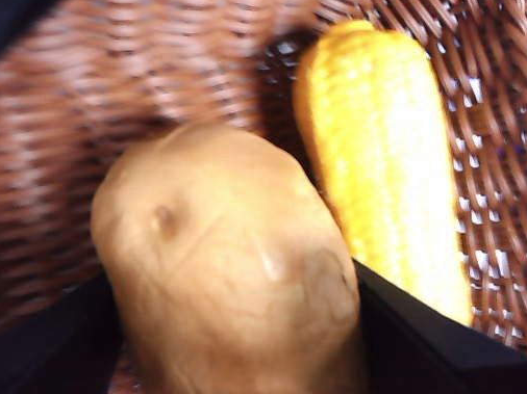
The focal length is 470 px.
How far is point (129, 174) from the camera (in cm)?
11.0
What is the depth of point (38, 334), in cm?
9.1
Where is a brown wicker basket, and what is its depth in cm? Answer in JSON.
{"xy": [170, 40], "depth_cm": 16.3}
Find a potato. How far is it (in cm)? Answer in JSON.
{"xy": [219, 240], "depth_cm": 9.8}
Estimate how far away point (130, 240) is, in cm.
10.2
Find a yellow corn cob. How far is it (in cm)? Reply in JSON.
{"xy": [371, 123], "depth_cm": 16.1}
